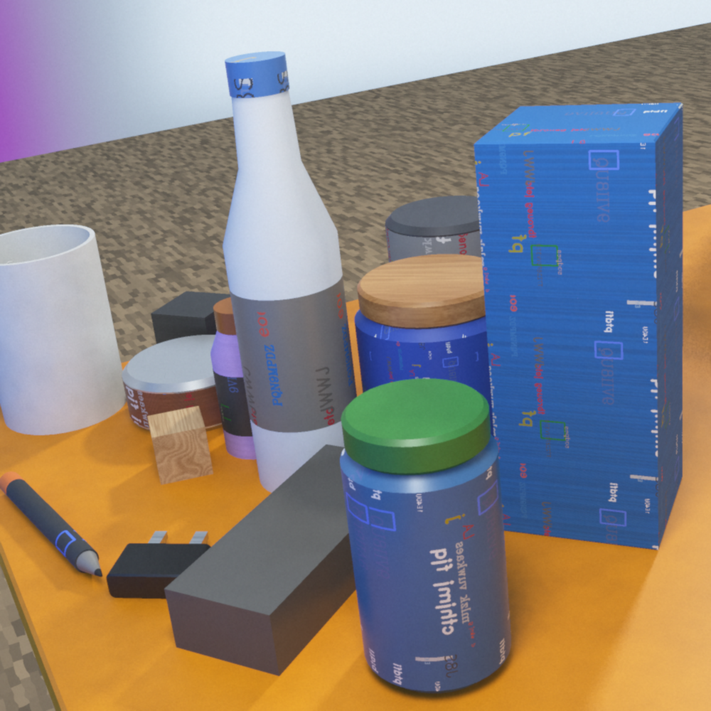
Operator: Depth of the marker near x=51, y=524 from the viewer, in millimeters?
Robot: 615 mm
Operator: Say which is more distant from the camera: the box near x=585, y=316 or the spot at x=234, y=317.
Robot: The spot at x=234, y=317
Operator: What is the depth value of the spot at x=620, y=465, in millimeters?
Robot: 543 mm
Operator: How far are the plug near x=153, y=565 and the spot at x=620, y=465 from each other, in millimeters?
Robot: 226 mm
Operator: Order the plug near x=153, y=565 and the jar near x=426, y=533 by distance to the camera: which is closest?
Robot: The jar
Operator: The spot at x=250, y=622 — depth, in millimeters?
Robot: 494 mm
